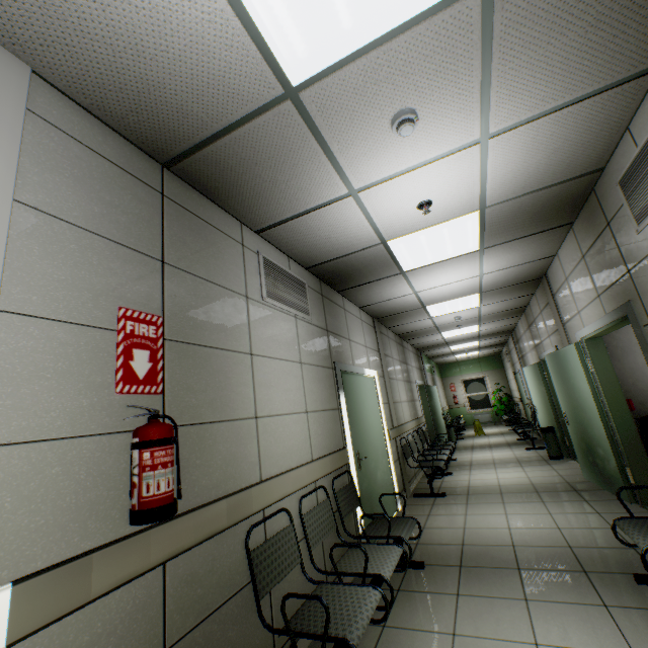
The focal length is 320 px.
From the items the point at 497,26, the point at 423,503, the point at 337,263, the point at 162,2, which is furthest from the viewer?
the point at 423,503

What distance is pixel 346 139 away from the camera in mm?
2146

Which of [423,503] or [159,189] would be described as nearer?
[159,189]

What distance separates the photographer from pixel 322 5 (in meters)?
1.43

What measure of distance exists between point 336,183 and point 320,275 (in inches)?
67.5

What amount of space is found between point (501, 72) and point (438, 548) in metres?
4.27

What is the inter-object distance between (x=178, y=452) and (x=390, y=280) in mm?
3730

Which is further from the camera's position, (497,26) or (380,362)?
(380,362)

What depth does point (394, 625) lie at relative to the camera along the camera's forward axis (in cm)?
242

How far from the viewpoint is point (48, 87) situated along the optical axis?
5.21 ft

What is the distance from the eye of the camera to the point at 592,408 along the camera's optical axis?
4367mm

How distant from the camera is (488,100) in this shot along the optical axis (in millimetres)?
2025

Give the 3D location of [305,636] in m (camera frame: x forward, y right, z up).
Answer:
(1.71, -0.10, -1.65)

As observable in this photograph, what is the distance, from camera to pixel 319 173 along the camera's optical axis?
2.42m

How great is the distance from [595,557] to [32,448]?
4295mm

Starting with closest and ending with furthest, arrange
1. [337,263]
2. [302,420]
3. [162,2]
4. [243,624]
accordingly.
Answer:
[162,2]
[243,624]
[302,420]
[337,263]

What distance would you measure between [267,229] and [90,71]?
1630 millimetres

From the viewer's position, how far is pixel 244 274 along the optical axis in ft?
9.01

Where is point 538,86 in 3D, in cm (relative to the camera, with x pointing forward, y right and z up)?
(196, 130, 144)

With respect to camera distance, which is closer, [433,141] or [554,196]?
[433,141]

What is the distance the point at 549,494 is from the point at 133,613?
551cm

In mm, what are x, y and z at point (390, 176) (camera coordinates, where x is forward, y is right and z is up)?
(2574, 527, 1170)

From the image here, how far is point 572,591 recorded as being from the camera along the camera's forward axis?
8.25ft
